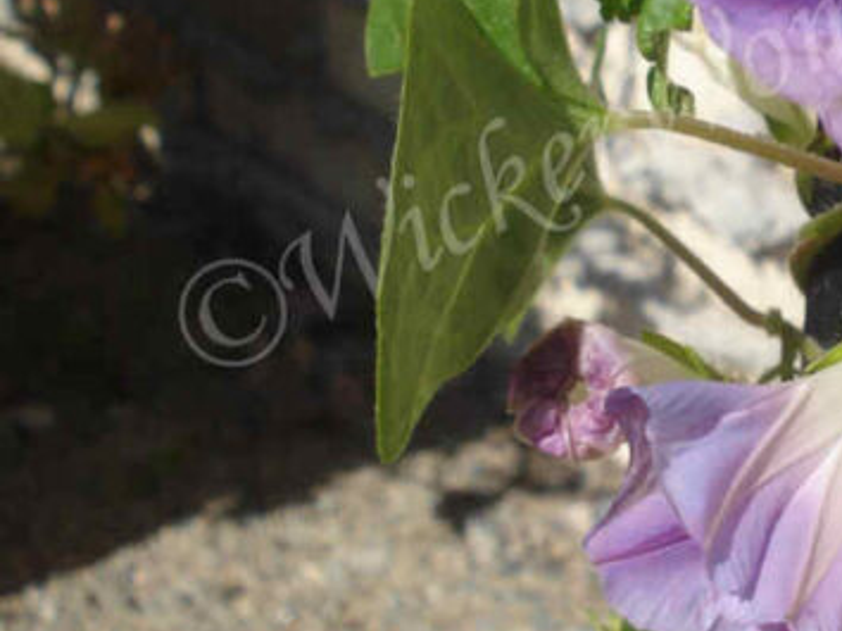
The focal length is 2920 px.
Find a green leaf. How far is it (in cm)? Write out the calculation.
Location: (467, 205)
Edges: (391, 458), (491, 39)
Apparent size = √((491 - 391)² + (458 - 39)²) = 431 px
Actual size ≈ 5.5 cm
Distance from the camera = focal length · actual size / apparent size = 2920 · 5.5 / 431 = 37.3 cm
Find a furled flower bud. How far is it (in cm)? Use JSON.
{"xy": [757, 513], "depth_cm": 38.9}
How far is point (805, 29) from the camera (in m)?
0.36
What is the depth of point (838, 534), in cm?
39.0
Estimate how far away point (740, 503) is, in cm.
38.9
